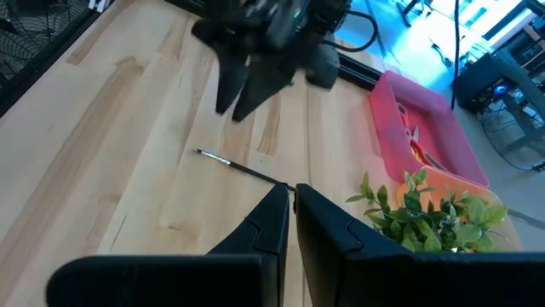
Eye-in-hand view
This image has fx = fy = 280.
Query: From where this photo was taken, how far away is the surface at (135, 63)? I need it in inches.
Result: Estimated at 16.1 in.
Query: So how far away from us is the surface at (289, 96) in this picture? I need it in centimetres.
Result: I'd estimate 51.9 cm.
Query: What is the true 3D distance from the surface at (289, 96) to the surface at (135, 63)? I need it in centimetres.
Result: 26.1 cm or so.
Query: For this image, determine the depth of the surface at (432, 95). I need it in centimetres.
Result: 65.5 cm.
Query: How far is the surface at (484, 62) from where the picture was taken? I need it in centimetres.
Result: Its depth is about 314.9 cm.
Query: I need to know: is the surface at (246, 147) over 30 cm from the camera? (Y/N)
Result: Y
